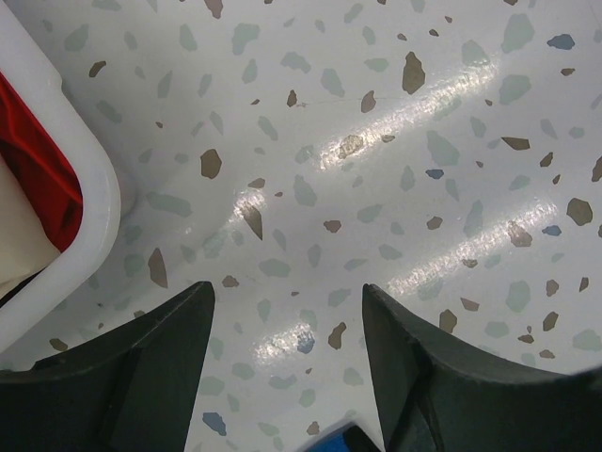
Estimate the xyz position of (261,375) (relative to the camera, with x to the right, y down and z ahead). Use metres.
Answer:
(-0.032, 0.102, 0.255)

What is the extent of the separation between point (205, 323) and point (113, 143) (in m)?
0.167

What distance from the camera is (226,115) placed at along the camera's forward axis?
9.29 inches

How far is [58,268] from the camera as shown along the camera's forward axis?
0.142m

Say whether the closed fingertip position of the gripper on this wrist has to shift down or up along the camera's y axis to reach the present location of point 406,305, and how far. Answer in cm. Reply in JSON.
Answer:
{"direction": "down", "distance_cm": 2.7}

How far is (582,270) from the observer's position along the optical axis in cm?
23.7

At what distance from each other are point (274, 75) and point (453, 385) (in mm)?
216

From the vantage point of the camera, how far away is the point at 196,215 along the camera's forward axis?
0.801ft

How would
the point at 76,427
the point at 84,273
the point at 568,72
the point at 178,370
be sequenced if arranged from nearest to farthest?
the point at 76,427, the point at 178,370, the point at 84,273, the point at 568,72

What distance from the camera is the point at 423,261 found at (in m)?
0.241

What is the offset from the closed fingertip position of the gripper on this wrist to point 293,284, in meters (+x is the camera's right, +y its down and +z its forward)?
(-0.001, 0.013, 0.098)

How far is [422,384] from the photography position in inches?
2.97

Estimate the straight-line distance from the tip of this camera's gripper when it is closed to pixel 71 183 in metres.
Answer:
0.099

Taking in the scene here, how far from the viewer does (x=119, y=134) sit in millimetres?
240

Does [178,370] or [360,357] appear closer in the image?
[178,370]

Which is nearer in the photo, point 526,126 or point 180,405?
point 180,405

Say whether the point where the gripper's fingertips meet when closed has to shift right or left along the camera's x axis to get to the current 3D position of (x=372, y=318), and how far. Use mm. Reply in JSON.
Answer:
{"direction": "right", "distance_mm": 31}

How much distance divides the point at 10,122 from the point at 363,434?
26.4 cm

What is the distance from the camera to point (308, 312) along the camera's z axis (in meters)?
0.248

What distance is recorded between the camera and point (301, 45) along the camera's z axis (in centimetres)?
22.9

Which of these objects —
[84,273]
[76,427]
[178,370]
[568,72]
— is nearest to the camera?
[76,427]

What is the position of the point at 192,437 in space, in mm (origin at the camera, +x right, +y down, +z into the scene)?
(-83, 150, 262)

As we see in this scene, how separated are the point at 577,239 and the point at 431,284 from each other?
9.8cm

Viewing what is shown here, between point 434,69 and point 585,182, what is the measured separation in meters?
0.121

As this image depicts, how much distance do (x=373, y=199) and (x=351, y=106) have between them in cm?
6.0

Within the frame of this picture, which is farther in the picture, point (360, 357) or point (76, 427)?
point (360, 357)

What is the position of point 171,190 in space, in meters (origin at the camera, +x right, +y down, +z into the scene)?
(-0.090, -0.025, 0.243)
